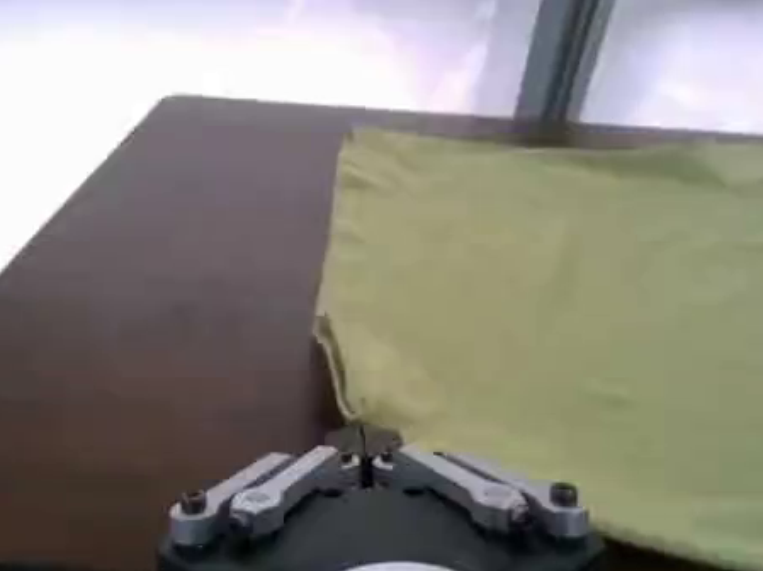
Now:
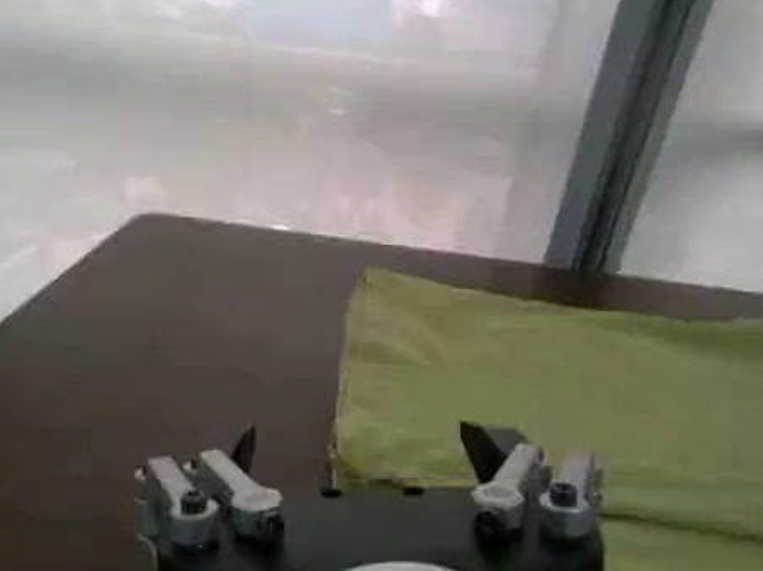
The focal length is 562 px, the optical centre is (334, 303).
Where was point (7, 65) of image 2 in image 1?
out of view
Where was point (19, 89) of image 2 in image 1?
out of view
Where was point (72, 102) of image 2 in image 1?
out of view
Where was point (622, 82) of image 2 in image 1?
out of view
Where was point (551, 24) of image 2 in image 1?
out of view
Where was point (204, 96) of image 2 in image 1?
out of view
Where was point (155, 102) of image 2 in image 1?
out of view
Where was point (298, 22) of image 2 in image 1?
out of view
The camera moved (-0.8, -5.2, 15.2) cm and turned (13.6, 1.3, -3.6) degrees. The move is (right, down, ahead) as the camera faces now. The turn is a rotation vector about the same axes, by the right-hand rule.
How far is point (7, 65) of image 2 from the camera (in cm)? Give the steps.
In image 1: out of view, so can't triangulate
Estimated depth ≈ 67.3 cm
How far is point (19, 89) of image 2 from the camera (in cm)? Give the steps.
In image 1: out of view, so can't triangulate
Estimated depth ≈ 68.5 cm
